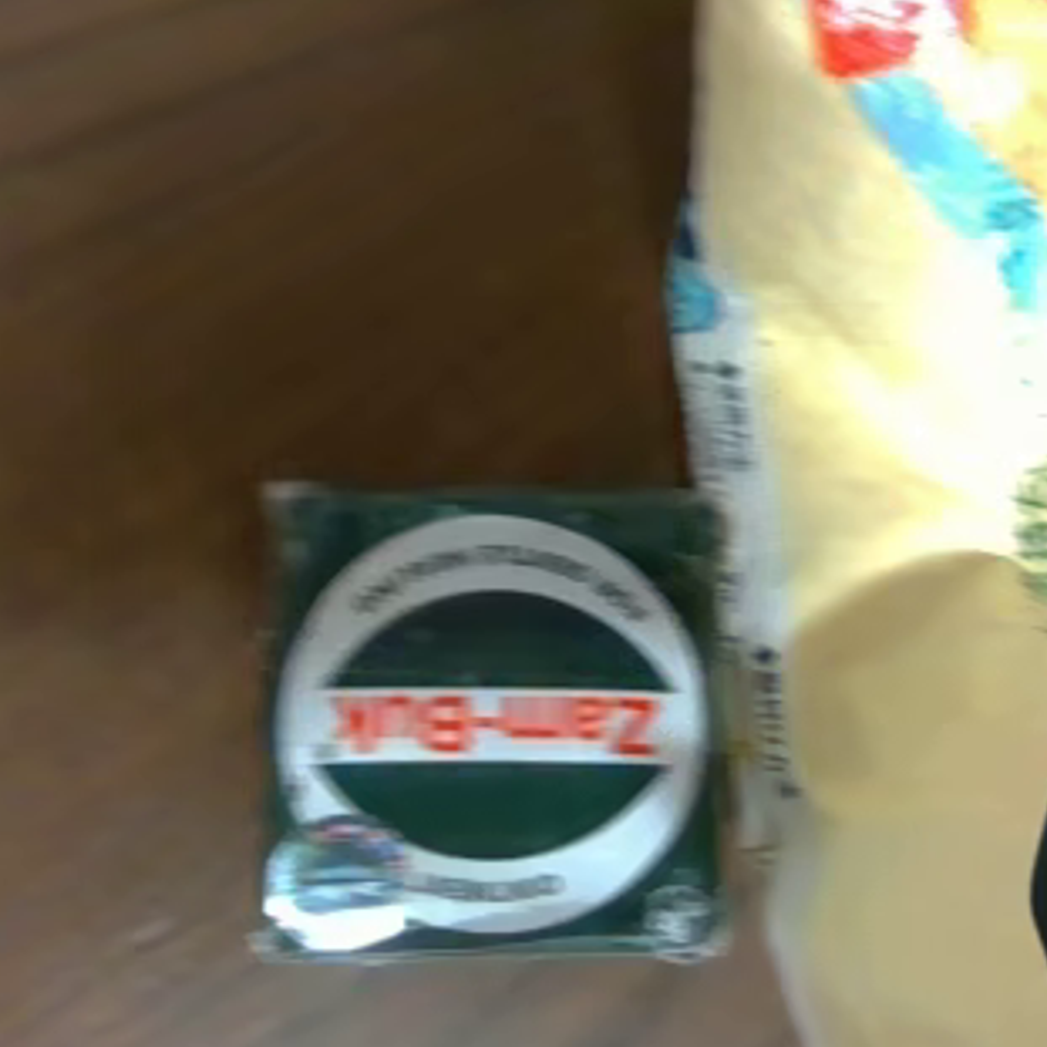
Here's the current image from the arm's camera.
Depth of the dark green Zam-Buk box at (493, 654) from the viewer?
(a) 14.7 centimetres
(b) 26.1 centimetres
a
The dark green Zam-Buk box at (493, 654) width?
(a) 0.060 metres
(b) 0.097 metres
a
